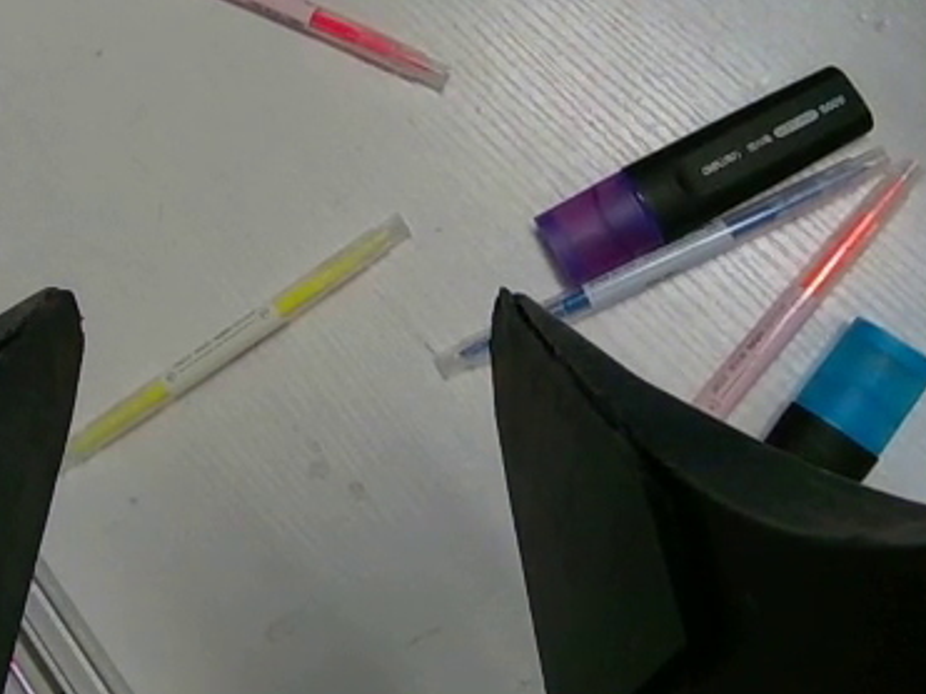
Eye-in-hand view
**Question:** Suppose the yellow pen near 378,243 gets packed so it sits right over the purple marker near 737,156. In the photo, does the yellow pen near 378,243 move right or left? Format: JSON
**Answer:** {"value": "right"}

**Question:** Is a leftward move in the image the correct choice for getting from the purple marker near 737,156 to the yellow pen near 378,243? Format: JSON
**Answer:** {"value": "yes"}

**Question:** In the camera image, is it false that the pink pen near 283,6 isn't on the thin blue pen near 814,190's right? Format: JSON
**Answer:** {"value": "no"}

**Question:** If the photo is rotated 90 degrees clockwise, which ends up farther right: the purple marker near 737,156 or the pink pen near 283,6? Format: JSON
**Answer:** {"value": "the pink pen"}

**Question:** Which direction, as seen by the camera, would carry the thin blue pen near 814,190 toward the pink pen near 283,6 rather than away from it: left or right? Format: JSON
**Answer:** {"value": "left"}

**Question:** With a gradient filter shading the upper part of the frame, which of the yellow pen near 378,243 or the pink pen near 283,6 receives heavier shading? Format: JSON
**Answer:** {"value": "the pink pen"}

